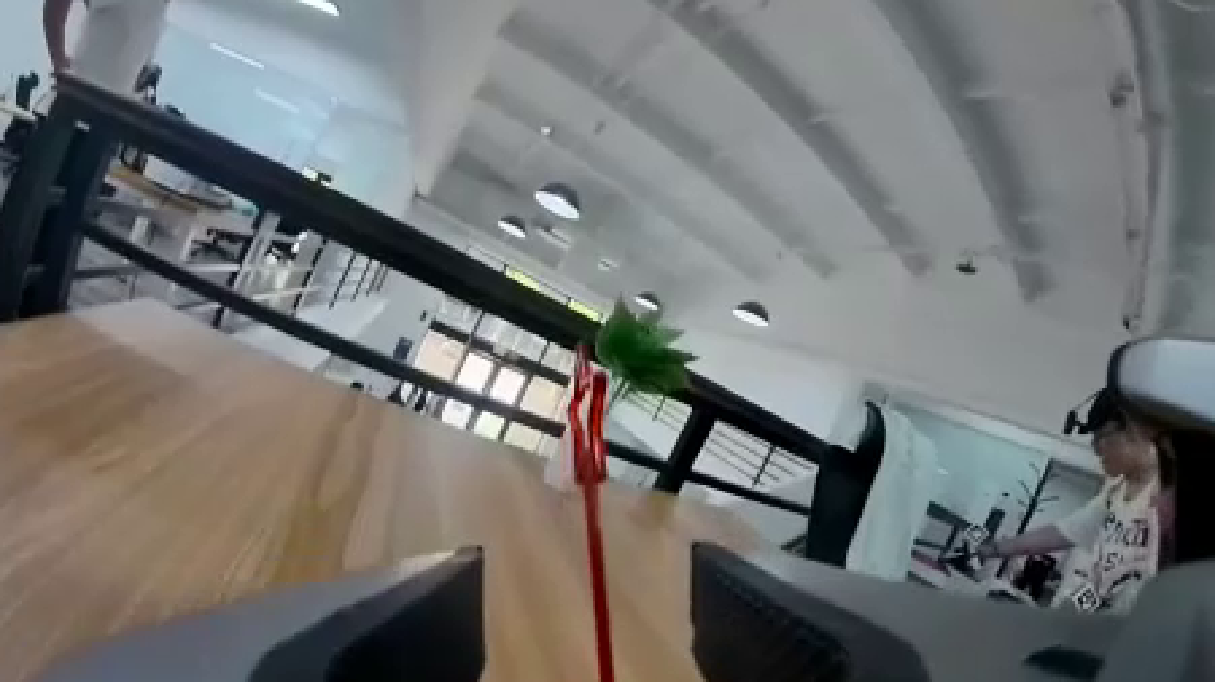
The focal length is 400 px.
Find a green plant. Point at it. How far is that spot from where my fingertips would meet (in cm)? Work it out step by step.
Where the fingertips would meet: at (614, 532), depth ≈ 11.0 cm
Green plant: at (645, 362), depth ≈ 49.3 cm
Ahead = object depth - fingertip depth = 49.3 - 11.0 = 38.3 cm
Right of the fingertips ≈ 6.4 cm
Down from the fingertips ≈ -3.3 cm
Distance = √(ahead² + right² + down²) = √(38.3² + 6.4² + (-3.3)²) = 39.0 cm
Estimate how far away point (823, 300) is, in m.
5.607
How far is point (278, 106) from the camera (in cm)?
400.9
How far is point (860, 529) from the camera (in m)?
0.852
